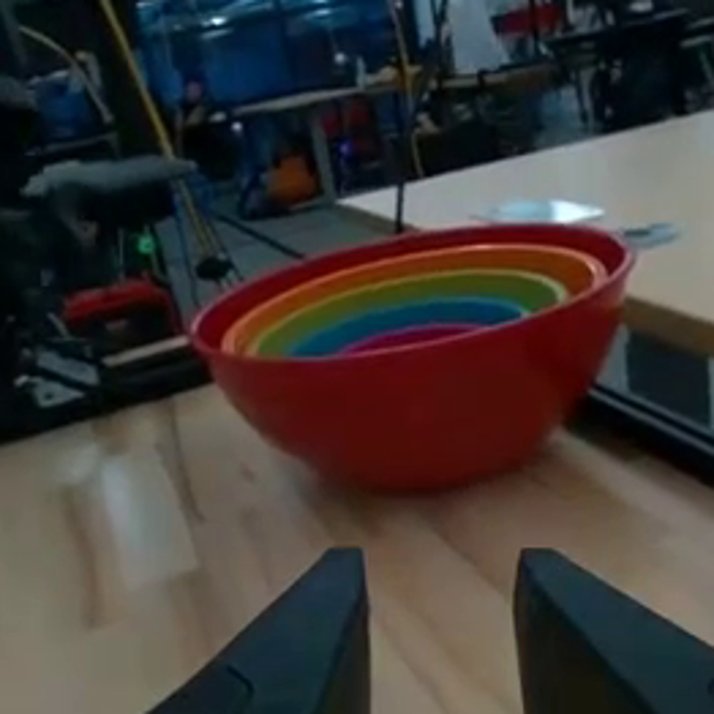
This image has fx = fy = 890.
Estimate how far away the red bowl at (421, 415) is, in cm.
46.7
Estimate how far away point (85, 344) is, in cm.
83.7
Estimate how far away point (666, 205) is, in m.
0.875
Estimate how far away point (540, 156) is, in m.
1.331
